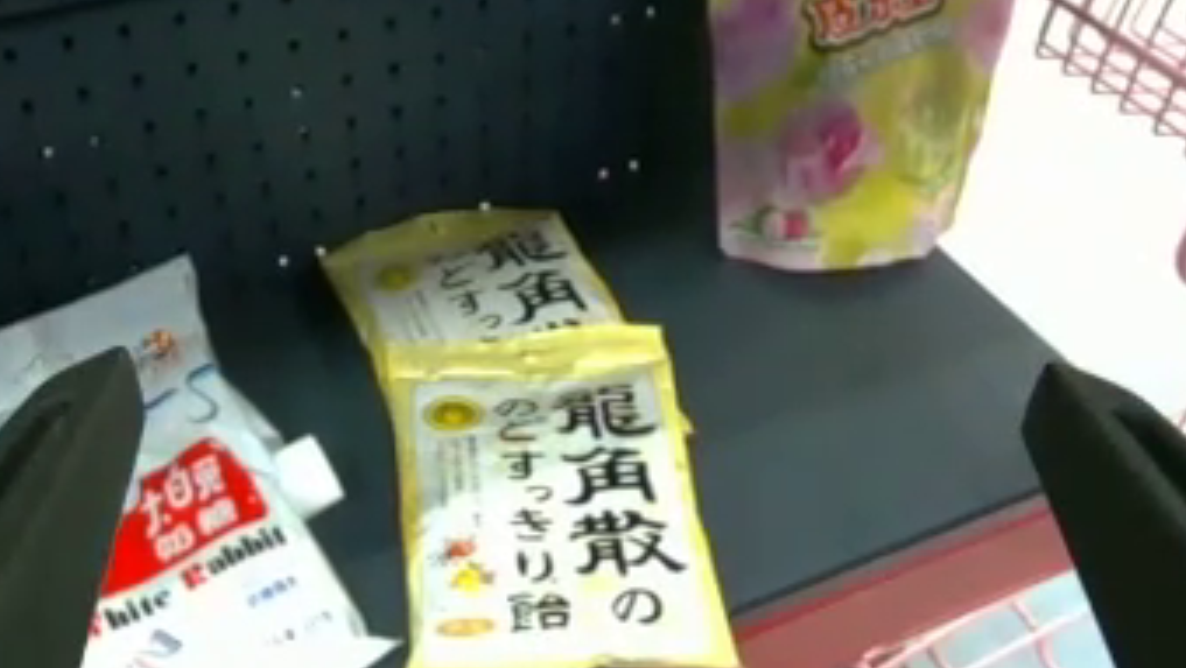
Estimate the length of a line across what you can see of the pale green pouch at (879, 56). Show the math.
Actual size ≈ 16.0 cm
Edges: (710, 65), (1003, 51)
Size in the image = sqrt((1003 - 710)^2 + (65 - 51)^2) = 293 px
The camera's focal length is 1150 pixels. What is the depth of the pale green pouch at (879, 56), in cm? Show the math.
Depth = focal length * actual size / size in the image = 1150 * 16.0 / 293 = 62.8 cm
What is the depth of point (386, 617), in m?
0.471
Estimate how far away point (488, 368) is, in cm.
55.6
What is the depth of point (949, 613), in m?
0.537
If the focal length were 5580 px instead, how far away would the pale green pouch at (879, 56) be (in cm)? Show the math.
Depth = focal length * actual size / size in the image = 5580 * 16.0 / 293 = 304.7 cm
